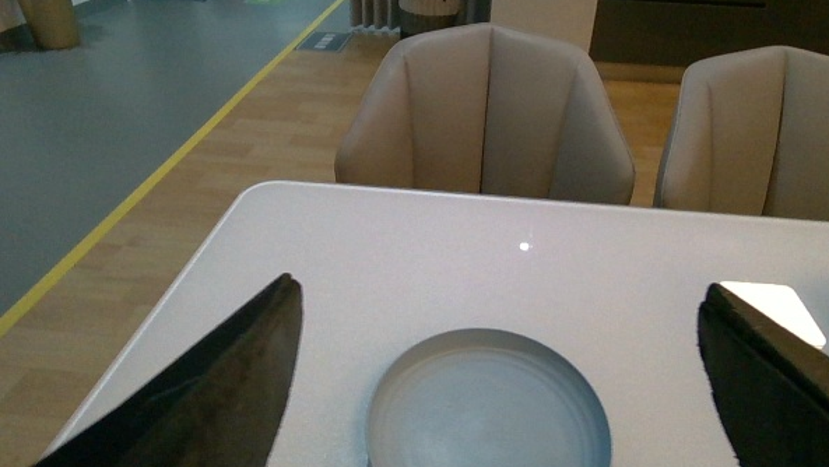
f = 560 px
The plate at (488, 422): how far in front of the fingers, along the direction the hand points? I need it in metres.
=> 0.231 m
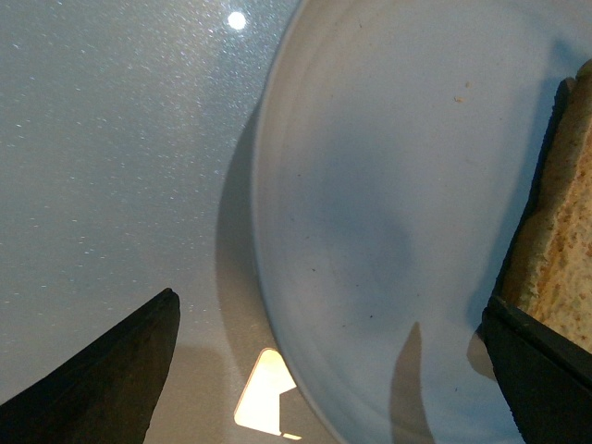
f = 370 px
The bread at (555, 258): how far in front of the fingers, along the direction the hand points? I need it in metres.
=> 0.022 m
